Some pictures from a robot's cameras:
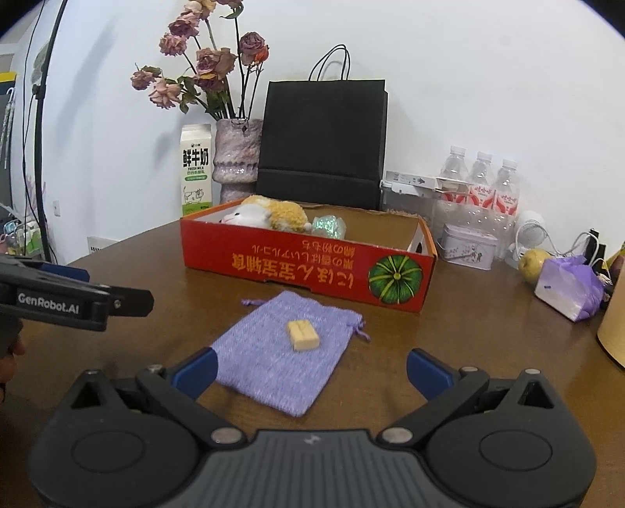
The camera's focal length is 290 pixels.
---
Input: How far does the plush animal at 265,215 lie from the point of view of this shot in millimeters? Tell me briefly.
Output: About 350 millimetres from the camera.
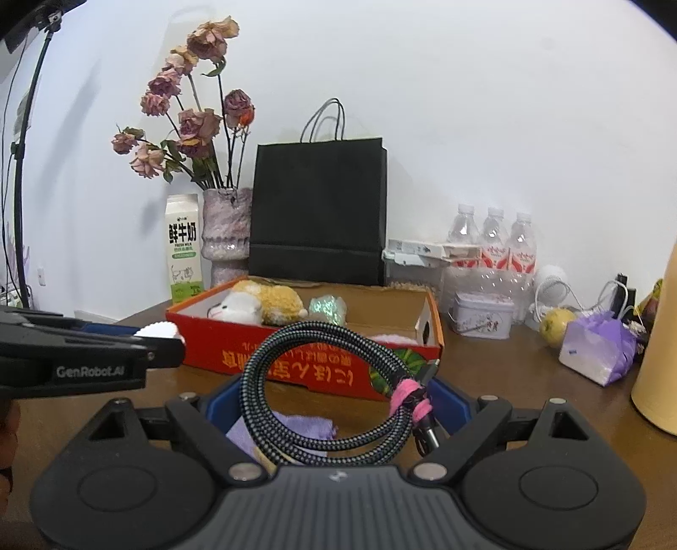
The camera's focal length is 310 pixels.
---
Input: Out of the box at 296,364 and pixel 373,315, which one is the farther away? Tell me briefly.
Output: Probably pixel 373,315.
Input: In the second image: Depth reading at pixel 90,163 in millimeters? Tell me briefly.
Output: Close to 774 millimetres.
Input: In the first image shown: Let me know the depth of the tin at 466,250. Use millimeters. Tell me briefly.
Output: Estimated at 476 millimetres.
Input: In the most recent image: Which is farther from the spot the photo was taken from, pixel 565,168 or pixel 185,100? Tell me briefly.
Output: Pixel 185,100 lies farther out.
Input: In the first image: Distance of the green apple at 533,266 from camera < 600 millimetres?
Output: yes
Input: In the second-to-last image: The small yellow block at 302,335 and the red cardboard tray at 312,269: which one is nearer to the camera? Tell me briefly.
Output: Closer: the small yellow block
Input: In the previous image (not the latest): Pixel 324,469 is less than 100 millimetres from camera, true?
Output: yes
